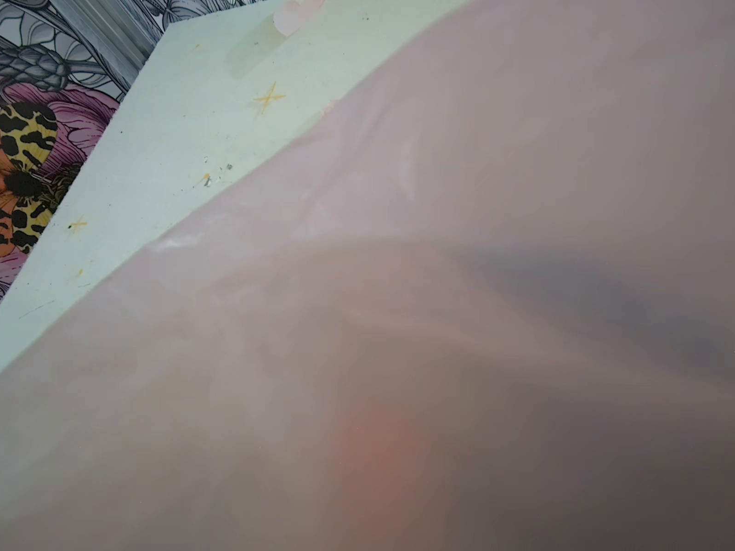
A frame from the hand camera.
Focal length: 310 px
Could you estimate how far the surface at (227, 170) is from the camera in centimetres? Answer in JSON.

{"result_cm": 22.7}

Could you estimate how far the surface at (249, 106) is from the camera in centimetres? Answer in JSON.

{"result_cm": 24.9}

Could you estimate how far the surface at (334, 398) is from the camera in centimetres? Answer in JSON.

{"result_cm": 14.1}

Could you estimate how far the surface at (17, 228) is from the camera in centimetres? Answer in JSON.

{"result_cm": 30.2}

Could you estimate how far the surface at (417, 55) is from the camera in centimetres? Answer in JSON.

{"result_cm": 21.5}

Could you estimate how far the surface at (389, 37) is from the camera in centimetres? Answer in JSON.

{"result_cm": 23.1}

